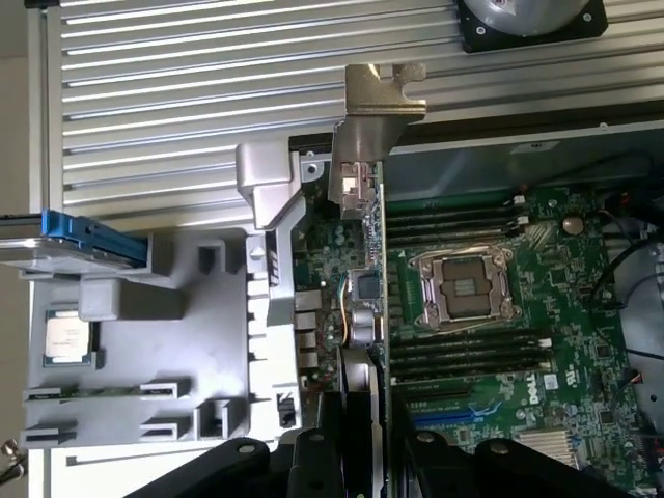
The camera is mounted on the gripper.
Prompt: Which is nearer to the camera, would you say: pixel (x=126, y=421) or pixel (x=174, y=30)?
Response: Pixel (x=126, y=421) is nearer the lens.

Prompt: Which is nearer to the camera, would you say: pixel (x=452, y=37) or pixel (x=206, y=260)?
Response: Pixel (x=206, y=260) is nearer the lens.

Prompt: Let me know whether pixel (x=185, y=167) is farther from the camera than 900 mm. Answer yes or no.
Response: no

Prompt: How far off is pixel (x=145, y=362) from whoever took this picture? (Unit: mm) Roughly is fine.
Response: Its depth is about 404 mm.

